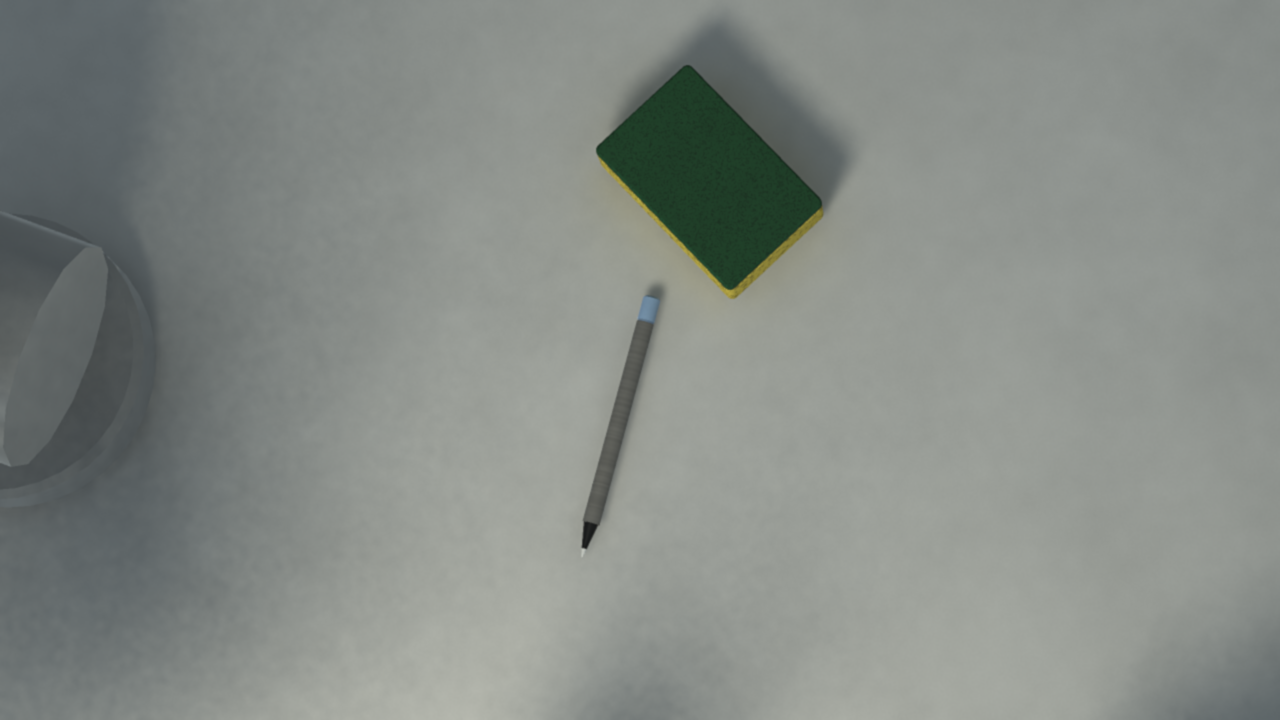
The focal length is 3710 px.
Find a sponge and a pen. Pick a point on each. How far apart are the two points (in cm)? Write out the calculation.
Sponge: at (710, 181), depth ≈ 174.5 cm
Pen: at (619, 418), depth ≈ 175.0 cm
Gap in the image plane ≈ 11.9 cm
Depth gap = 175.0 - 174.5 = 0.5 cm
Total distance = √(gap in the image plane² + depth gap²) = √(11.9² + 0.5²) = 11.9 cm
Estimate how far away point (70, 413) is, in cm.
174.4
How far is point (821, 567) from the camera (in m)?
1.738
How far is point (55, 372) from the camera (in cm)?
165.1
